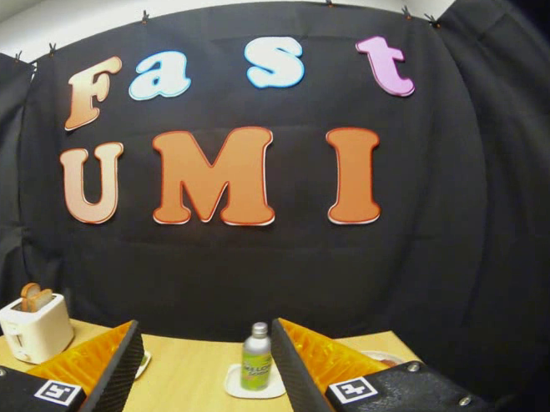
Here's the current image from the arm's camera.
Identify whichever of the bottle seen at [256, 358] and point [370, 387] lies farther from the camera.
That's the bottle seen at [256, 358].

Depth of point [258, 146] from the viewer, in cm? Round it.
It's about 76 centimetres away.

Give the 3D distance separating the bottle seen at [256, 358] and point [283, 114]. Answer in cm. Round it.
Somewhere around 71 centimetres.

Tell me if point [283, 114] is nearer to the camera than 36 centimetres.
no

